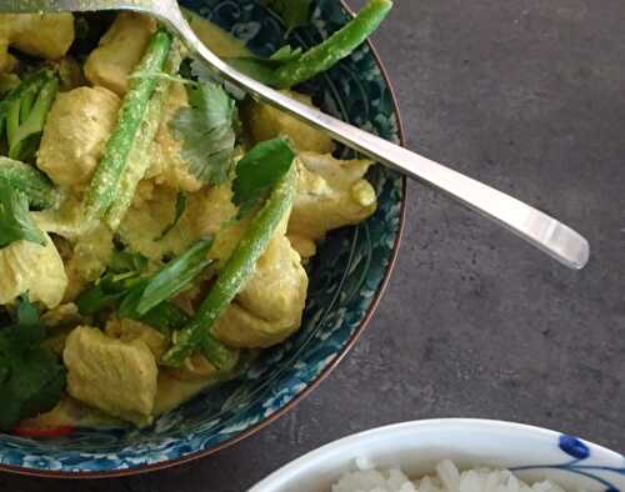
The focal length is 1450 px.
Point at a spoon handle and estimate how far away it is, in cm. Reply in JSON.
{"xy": [416, 169], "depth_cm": 48.2}
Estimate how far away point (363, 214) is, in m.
0.494
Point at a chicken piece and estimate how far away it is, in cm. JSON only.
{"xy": [268, 301], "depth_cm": 47.0}
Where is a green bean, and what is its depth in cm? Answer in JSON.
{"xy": [235, 270], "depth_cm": 46.5}
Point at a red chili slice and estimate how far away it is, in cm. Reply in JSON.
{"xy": [43, 431], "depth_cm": 48.2}
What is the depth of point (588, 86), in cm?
59.0
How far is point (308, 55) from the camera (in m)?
0.506
